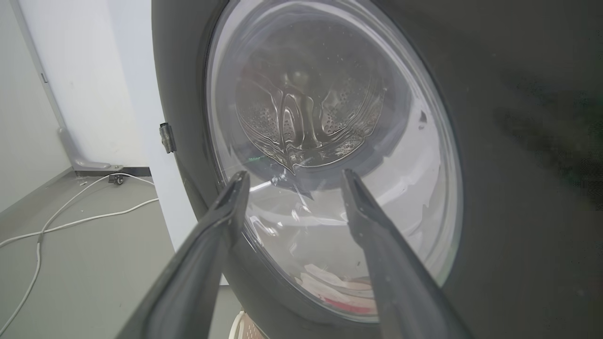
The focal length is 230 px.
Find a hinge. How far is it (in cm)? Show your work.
Location: (166, 140)
Edge pixels: (163, 123), (170, 152)
Size in pixels = √((170 − 163)² + (152 − 123)²) = 30 px
True size ≈ 4.8 cm
Depth = focal length × true size / size in pixels = 230 × 4.8 / 30 = 36.8 cm
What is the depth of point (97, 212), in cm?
88.2
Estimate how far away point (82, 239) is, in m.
0.762
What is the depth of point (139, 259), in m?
0.706
